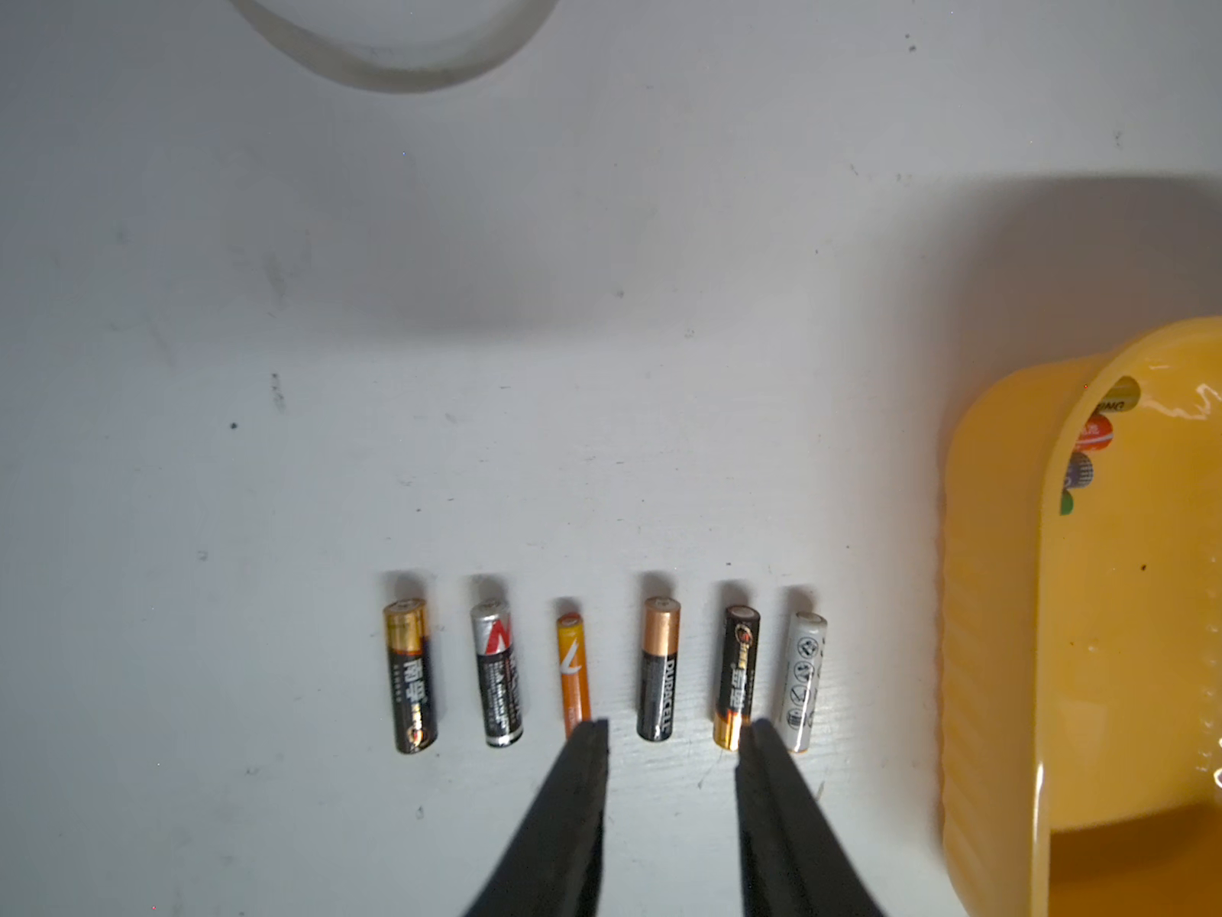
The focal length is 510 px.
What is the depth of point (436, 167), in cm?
18.1
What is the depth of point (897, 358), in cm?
20.4
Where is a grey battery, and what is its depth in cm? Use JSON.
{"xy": [809, 625], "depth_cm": 19.8}
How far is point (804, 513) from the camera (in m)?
0.205
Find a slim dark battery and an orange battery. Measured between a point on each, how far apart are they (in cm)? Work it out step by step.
Slim dark battery: at (406, 625), depth: about 18.0 cm
Orange battery: at (570, 625), depth: about 19.2 cm
Gap across the image: about 5.5 cm
Depth gap = 19.2 - 18.0 = 1.2 cm
Total distance = sqrt(gap across the image^2 + depth gap^2) = sqrt(5.5^2 + 1.2^2) = 5.6 cm
